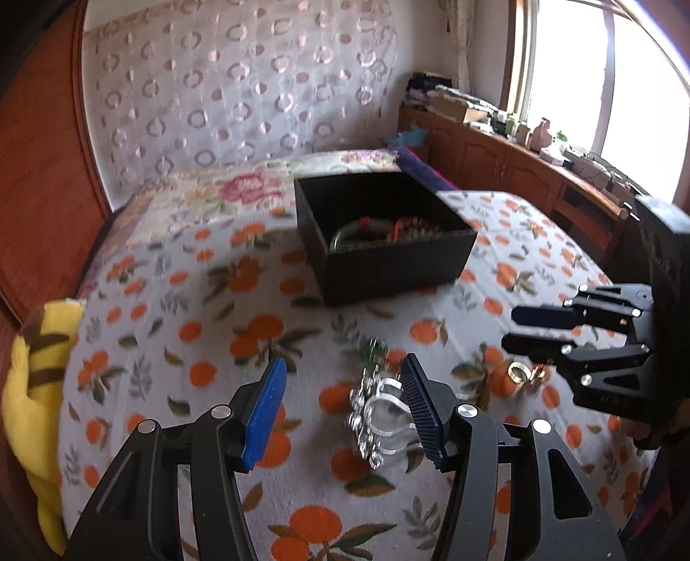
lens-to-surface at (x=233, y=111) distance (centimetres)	142
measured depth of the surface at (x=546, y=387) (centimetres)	15
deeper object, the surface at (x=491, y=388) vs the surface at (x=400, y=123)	surface at (x=400, y=123)
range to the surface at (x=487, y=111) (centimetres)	128
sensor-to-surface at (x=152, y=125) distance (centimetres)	121
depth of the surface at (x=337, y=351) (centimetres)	18
